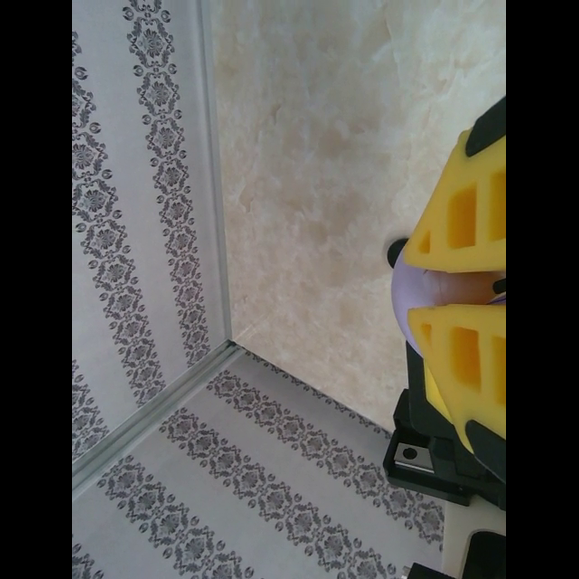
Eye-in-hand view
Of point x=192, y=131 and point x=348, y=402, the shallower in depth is point x=192, y=131.
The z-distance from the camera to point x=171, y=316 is 27.5 inches.
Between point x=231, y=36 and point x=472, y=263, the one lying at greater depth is point x=231, y=36.
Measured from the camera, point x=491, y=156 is 2.2 inches away.
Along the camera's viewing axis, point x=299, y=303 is 25.5 inches out.
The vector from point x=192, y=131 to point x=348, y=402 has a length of 22.3 inches.
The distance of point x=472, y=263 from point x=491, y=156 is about 0.7 inches.
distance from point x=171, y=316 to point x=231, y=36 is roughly 18.9 inches
